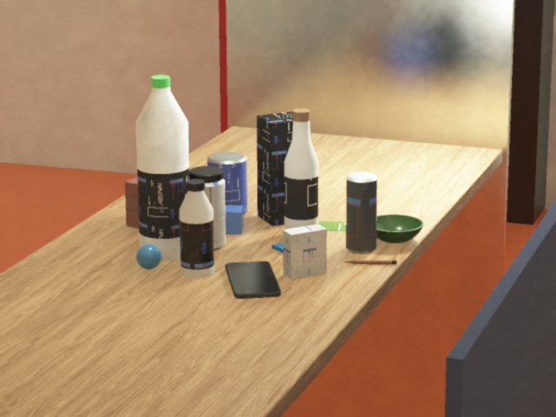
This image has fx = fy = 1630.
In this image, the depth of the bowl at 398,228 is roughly 9.5 ft.
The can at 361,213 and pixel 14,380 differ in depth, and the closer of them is pixel 14,380.
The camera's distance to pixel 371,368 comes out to 12.2 ft.
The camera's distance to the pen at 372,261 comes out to 9.0 ft.
